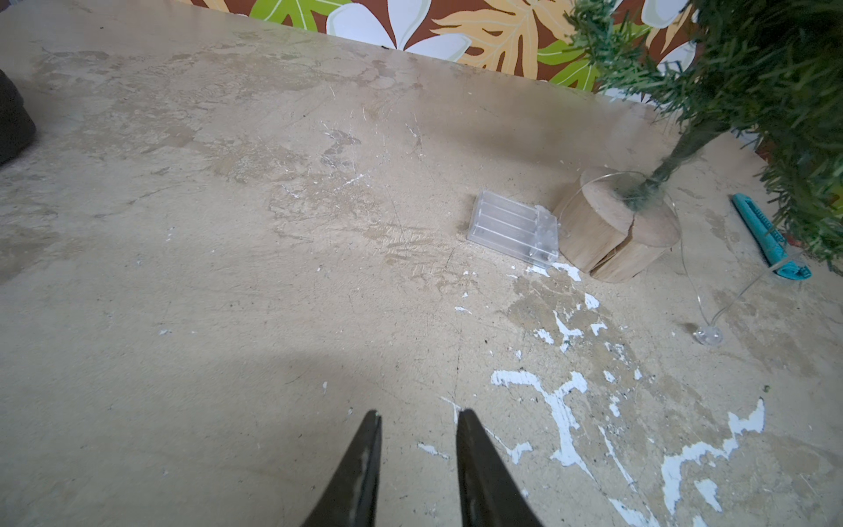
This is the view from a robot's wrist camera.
[request] How far are the fingers' ends from the tree at x=762, y=81? Reply in plain English.
[reply] From the end effector fingertips to the tree at x=762, y=81 it is 247 mm.
